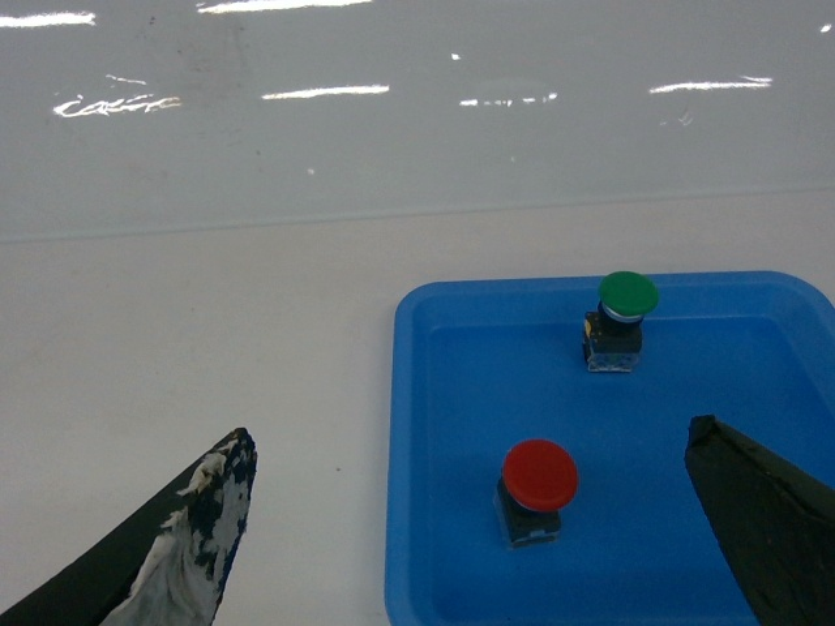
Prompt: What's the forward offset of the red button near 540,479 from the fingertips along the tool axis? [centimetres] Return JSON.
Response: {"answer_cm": 11.3}

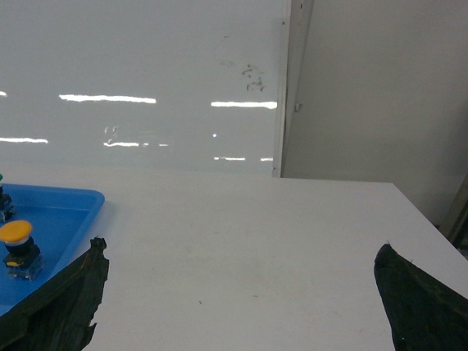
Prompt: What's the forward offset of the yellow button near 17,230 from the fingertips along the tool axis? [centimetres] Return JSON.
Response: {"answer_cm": 24.3}

